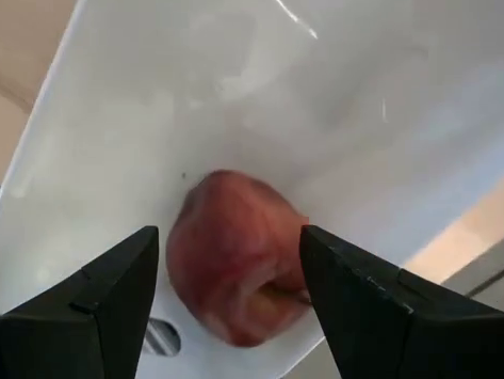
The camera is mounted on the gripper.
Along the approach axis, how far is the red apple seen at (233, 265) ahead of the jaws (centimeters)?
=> 1.9 centimeters.
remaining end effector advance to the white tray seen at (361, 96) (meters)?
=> 0.085 meters.
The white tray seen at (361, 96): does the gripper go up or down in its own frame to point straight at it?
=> Up.
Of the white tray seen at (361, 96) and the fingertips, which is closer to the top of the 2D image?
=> The white tray seen at (361, 96).
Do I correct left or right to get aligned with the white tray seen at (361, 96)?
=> Right.
